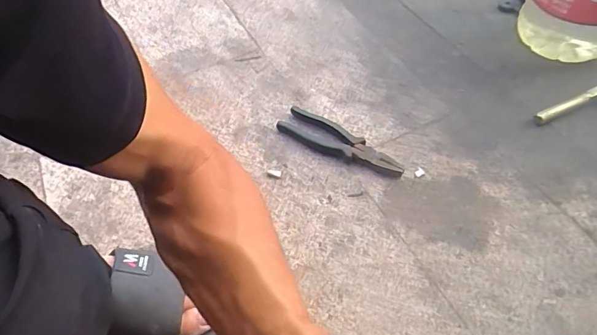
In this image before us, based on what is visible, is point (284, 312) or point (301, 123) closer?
point (284, 312)

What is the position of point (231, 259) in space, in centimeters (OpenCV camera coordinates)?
(-4.5, 6.2, 29.6)

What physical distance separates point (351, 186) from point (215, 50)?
384mm

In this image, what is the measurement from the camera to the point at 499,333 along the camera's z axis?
0.47 metres

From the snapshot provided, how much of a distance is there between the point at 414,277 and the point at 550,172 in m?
0.26

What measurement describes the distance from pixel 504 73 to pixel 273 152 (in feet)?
1.36

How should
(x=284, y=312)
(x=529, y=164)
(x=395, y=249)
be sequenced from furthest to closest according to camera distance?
1. (x=529, y=164)
2. (x=395, y=249)
3. (x=284, y=312)

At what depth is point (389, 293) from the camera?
50.5cm

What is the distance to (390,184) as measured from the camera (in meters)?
0.60

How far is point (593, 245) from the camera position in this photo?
20.89 inches

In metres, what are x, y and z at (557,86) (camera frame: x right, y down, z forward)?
(0.414, -0.130, 0.702)

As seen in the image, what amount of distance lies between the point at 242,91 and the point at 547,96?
48.2 centimetres

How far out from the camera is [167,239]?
1.036 feet

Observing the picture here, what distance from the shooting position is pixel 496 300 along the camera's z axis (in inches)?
19.47

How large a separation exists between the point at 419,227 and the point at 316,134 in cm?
20.2

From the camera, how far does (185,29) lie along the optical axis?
2.774 feet

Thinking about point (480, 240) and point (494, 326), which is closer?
point (494, 326)

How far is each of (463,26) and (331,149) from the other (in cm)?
39.5

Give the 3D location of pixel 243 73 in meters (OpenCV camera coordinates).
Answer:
(-0.095, -0.162, 0.756)

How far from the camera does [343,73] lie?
2.451 feet

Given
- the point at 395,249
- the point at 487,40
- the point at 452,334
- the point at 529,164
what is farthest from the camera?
the point at 487,40

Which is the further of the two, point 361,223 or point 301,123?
point 301,123

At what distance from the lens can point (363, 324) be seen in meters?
0.48
